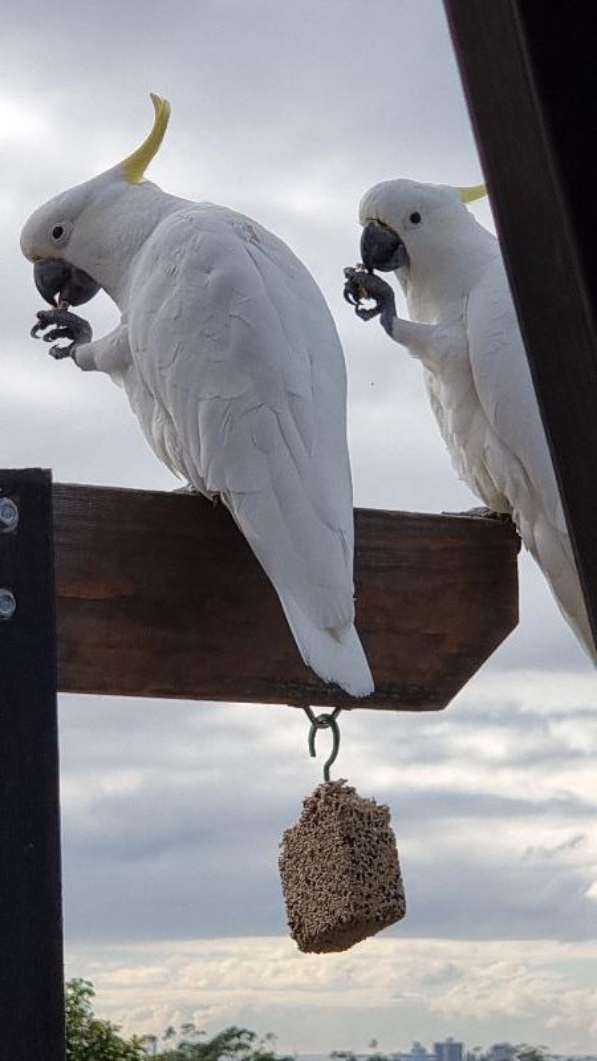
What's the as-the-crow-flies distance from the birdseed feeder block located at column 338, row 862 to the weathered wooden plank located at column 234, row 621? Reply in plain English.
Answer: It comes to 25cm.
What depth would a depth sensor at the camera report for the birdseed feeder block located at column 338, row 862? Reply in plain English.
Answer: About 148cm from the camera.
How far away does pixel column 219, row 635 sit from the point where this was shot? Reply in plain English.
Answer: Approximately 165cm.
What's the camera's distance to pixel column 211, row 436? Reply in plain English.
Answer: I'd estimate 169cm.
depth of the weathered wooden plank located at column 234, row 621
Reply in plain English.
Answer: The camera is 165cm from the weathered wooden plank located at column 234, row 621.
